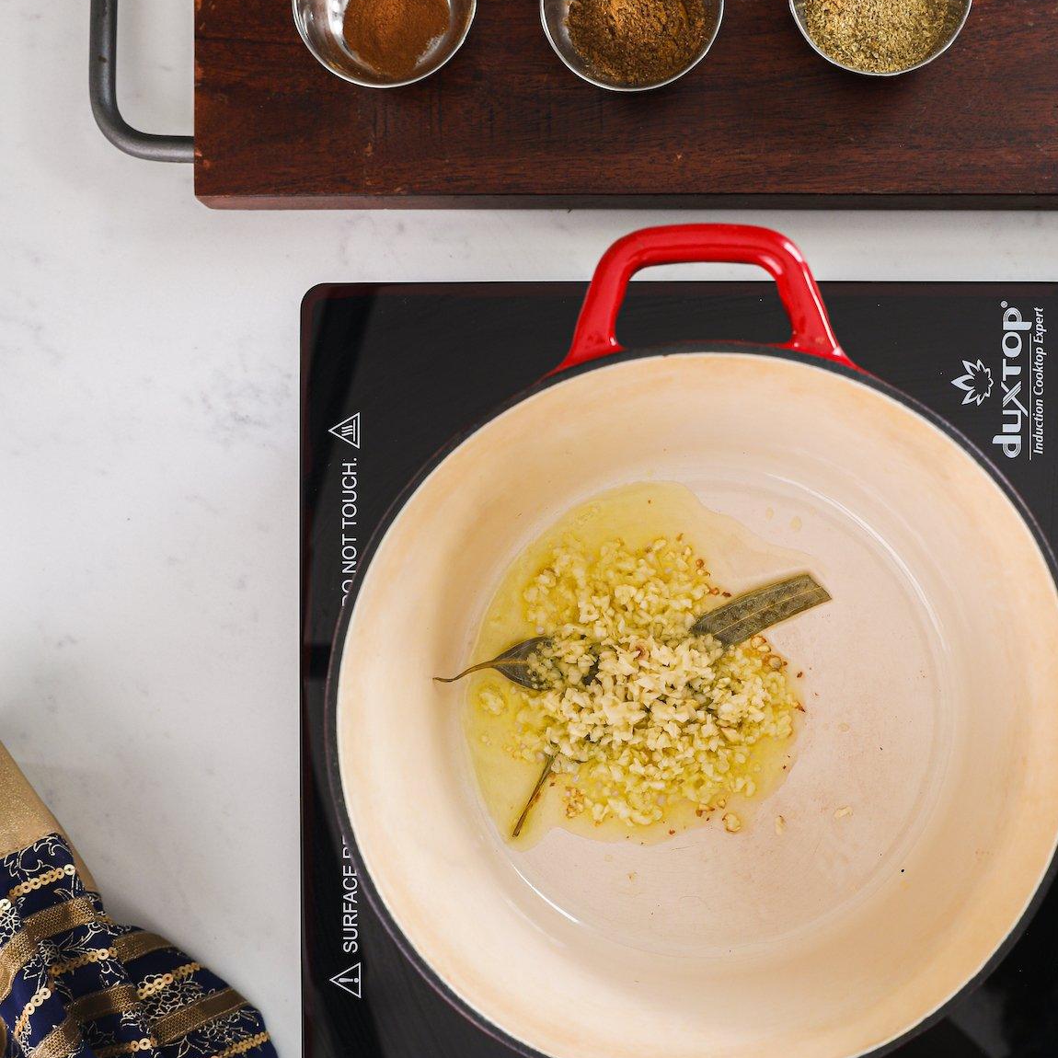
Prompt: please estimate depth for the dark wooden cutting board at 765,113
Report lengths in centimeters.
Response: 57.9

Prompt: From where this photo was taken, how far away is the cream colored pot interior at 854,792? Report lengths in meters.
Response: 0.589

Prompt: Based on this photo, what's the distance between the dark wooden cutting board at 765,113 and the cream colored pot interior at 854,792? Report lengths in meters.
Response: 0.237

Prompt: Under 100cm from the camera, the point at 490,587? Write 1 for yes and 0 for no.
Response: 1

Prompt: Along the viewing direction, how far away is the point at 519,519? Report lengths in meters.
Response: 0.587

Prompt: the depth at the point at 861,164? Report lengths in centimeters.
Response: 58.1

